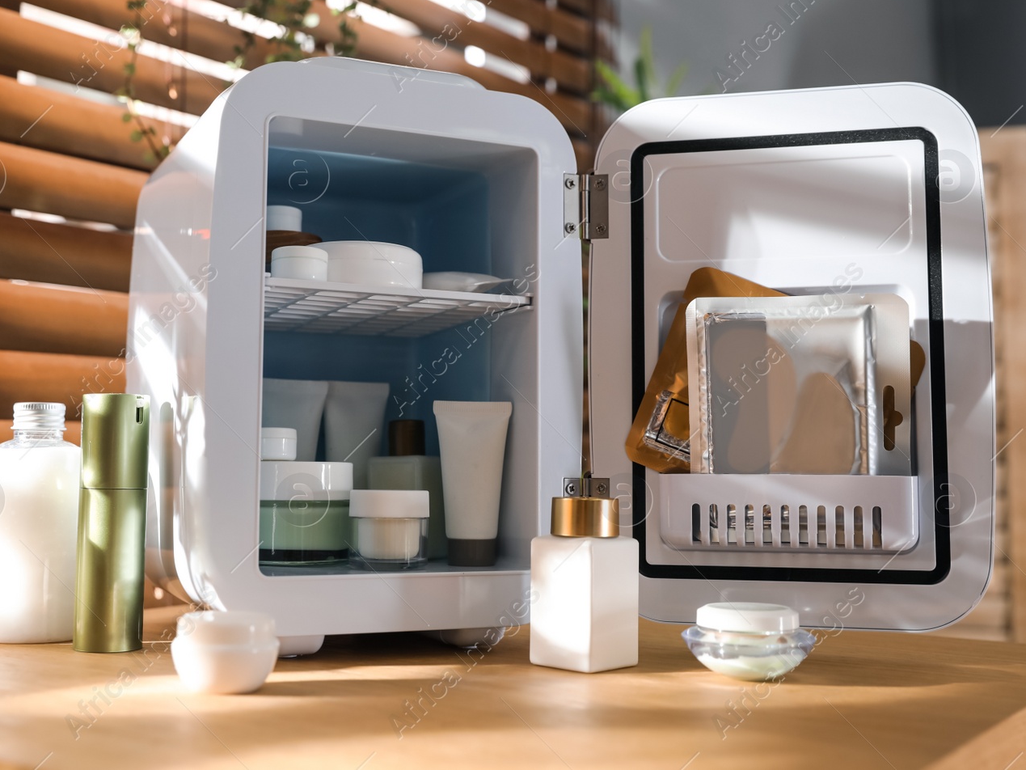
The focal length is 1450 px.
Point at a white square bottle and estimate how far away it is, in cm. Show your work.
Pixel: (586, 589)
Endpoints: (580, 480), (586, 672)
Size in pixels = √((586 - 580)² + (672 - 480)²) = 192 px
Actual size ≈ 8.3 cm
Distance = focal length · actual size / size in pixels = 1450 · 8.3 / 192 = 62.7 cm
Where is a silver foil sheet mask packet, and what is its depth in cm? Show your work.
Pixel: (800, 385)
Endpoints: (690, 382), (908, 387)
Size in pixels = √((908 - 690)² + (387 - 382)²) = 218 px
Actual size ≈ 10.3 cm
Distance = focal length · actual size / size in pixels = 1450 · 10.3 / 218 = 68.5 cm
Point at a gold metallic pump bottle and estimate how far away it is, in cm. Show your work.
Pixel: (112, 522)
Endpoints: (105, 651), (118, 395)
Size in pixels = √((118 - 105)² + (651 - 395)²) = 256 px
Actual size ≈ 11.7 cm
Distance = focal length · actual size / size in pixels = 1450 · 11.7 / 256 = 66.3 cm
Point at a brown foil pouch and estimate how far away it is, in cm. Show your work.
Pixel: (673, 378)
Endpoints: (626, 443), (784, 295)
Size in pixels = √((784 - 626)² + (443 - 295)²) = 216 px
Actual size ≈ 10.6 cm
Distance = focal length · actual size / size in pixels = 1450 · 10.6 / 216 = 71.2 cm
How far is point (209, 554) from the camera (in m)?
0.638
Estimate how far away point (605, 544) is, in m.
0.623
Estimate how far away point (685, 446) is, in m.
0.709
